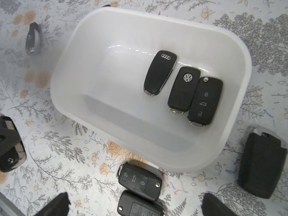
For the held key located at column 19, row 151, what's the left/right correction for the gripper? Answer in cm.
Left: 14.4 centimetres
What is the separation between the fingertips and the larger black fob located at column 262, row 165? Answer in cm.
About 16.9 centimetres
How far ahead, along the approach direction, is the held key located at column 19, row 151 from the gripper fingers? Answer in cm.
About 7.5 centimetres
